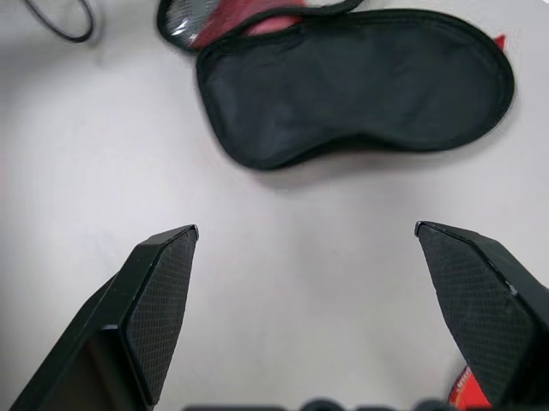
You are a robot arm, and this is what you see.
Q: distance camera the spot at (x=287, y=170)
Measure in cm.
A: Maybe 25.4 cm.
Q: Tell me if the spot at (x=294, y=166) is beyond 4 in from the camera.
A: Yes.
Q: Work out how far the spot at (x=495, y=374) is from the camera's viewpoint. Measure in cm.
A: It's about 6.8 cm away.
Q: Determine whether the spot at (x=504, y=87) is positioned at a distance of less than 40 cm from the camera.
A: Yes.
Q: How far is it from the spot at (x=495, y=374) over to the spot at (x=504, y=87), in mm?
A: roughly 291 mm
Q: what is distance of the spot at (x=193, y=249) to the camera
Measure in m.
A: 0.103 m.
